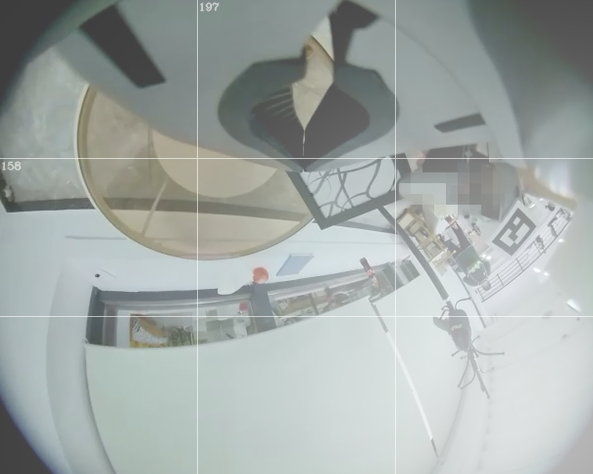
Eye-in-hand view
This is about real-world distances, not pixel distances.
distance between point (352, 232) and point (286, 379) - 1122 millimeters
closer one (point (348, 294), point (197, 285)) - Point (197, 285)
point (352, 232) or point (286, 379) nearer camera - Point (286, 379)
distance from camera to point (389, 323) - 957 millimeters
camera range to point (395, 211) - 1541 millimeters
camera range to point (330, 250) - 915 millimeters
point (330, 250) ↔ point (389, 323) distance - 794 millimeters
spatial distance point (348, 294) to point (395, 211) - 1101 millimeters
